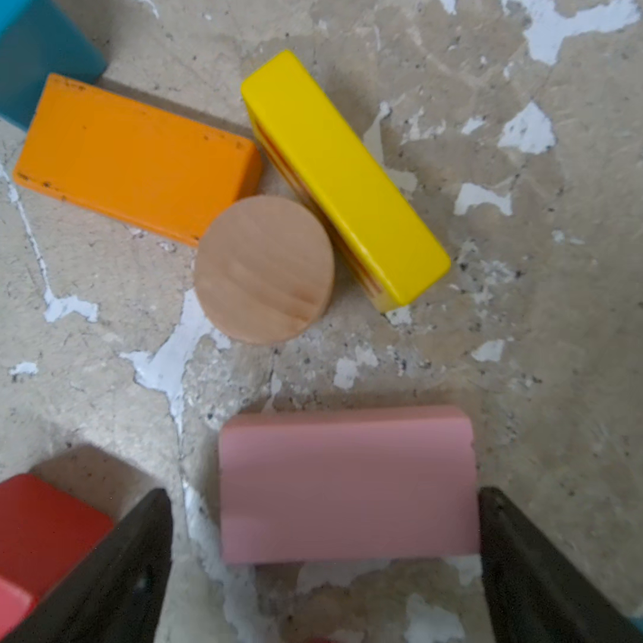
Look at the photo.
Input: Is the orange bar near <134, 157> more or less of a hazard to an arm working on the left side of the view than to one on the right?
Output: More.
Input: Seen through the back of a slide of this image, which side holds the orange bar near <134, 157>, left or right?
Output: Right.
